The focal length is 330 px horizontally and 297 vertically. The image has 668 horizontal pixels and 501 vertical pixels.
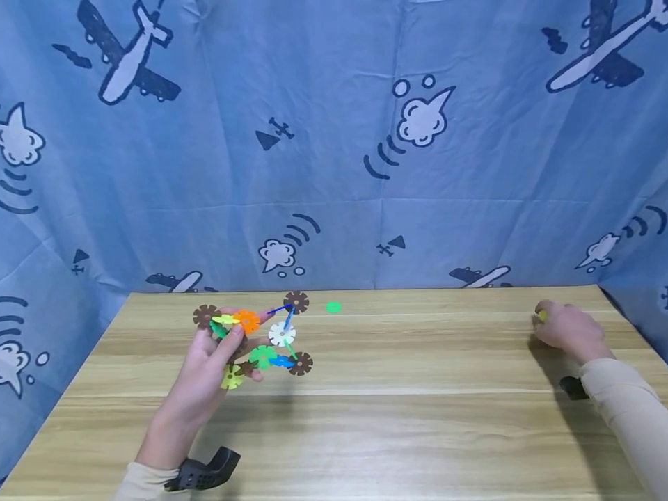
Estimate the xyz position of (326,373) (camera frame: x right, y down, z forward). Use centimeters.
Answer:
(-1.3, 23.0, 56.3)

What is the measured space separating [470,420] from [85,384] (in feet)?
2.027

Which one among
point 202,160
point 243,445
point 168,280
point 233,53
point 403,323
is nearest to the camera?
point 233,53

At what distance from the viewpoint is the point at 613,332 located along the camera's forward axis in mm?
596

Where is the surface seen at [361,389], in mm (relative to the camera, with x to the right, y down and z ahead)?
(45, 249, 537)

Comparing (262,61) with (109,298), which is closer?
(262,61)

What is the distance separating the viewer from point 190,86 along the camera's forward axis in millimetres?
459

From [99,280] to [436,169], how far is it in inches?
27.86

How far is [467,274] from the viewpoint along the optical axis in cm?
68.0

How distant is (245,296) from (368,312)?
266 millimetres

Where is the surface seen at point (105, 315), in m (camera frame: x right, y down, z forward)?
(-0.487, 0.152, 0.710)

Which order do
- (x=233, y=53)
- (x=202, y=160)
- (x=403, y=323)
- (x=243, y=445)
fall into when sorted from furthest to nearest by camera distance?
1. (x=403, y=323)
2. (x=202, y=160)
3. (x=243, y=445)
4. (x=233, y=53)

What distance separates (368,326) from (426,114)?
1.359 feet

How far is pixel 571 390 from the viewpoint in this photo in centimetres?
47.5

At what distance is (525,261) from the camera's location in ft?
2.151

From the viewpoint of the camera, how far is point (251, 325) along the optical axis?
15.57 inches

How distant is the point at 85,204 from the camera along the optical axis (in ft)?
1.917

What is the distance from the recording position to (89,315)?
66.4 centimetres

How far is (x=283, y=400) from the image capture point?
0.534 m

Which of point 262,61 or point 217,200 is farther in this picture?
point 217,200

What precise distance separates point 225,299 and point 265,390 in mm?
250

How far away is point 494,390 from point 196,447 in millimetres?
460
